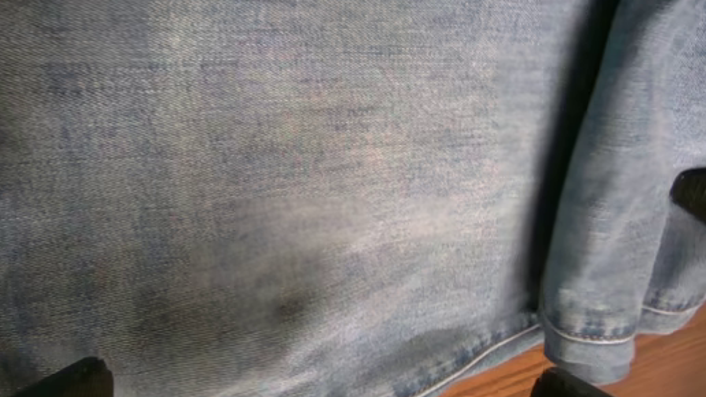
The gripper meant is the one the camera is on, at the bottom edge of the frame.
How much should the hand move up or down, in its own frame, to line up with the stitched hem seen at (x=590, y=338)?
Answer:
down: 7.3 centimeters
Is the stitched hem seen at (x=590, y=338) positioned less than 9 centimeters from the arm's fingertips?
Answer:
no
